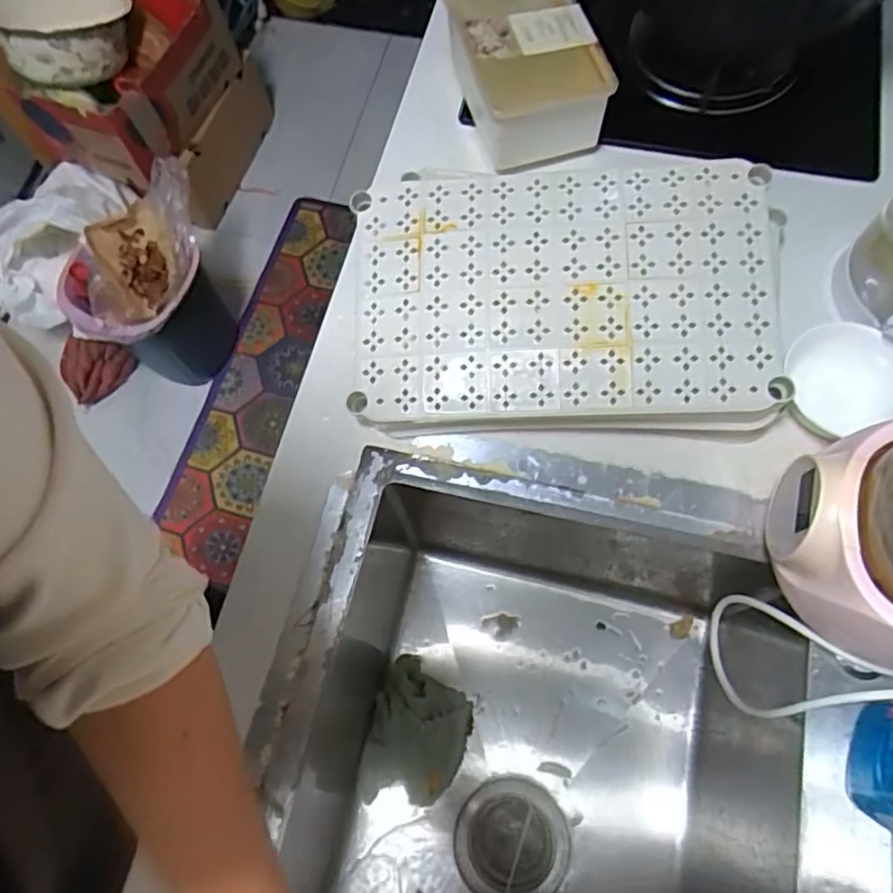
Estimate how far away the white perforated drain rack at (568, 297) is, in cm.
55.2
